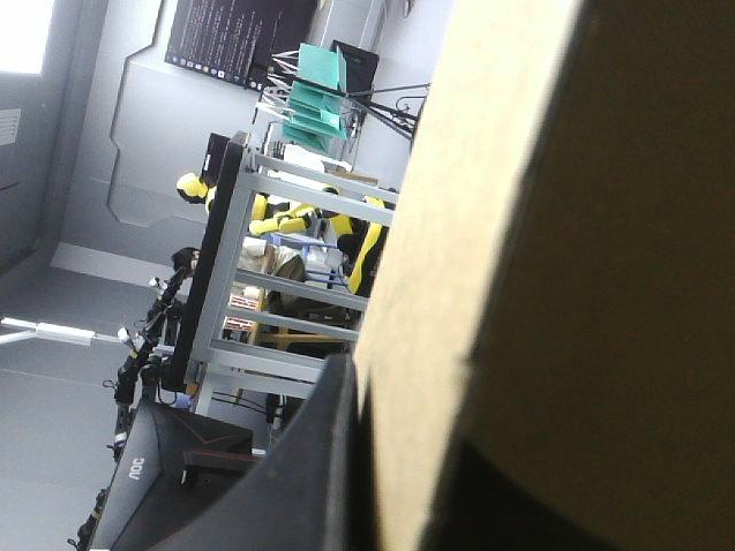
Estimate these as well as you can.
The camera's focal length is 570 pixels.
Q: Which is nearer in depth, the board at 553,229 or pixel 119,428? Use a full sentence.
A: From the camera's viewpoint, the closer of the board at 553,229 and pixel 119,428 is the board at 553,229.
